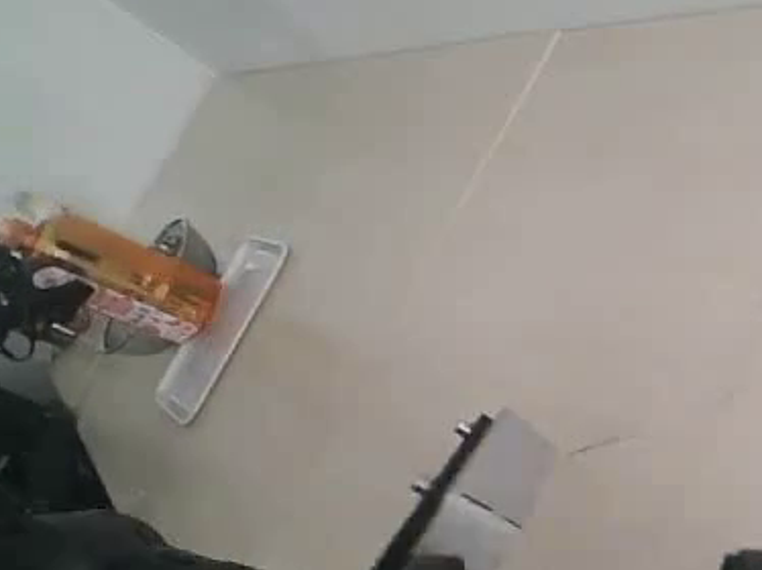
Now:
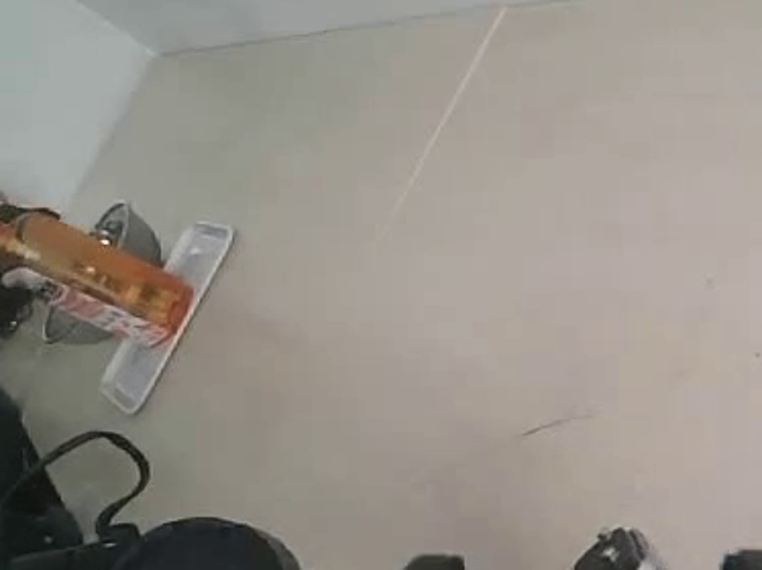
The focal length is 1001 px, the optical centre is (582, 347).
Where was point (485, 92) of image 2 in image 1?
[539, 114]
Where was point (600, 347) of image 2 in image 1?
[648, 368]
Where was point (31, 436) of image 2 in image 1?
[86, 444]
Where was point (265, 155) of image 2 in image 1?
[321, 174]
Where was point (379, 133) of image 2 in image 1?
[433, 153]
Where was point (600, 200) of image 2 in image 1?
[651, 222]
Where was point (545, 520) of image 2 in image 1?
[590, 539]
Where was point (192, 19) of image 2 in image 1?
[253, 40]
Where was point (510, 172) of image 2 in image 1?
[562, 192]
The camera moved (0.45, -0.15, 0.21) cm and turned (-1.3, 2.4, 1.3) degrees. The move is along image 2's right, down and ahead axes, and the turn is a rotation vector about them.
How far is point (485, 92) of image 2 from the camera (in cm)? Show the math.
In image 1: (539, 114)
Lens distortion: small
Corrected for the turn = (539, 114) rotated by (1.3, -2.4, -1.3) degrees = (491, 91)
Disparity in x = 491 - 485 = 6 px, too small to triangulate
Estimated depth ~ 92.7 cm
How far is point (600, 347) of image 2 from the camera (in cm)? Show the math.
In image 1: (648, 368)
Lens distortion: small
Corrected for the turn = (648, 368) rotated by (1.3, -2.4, -1.3) degrees = (606, 344)
Disparity in x = 606 - 600 = 6 px, too small to triangulate
Estimated depth ~ 65.2 cm
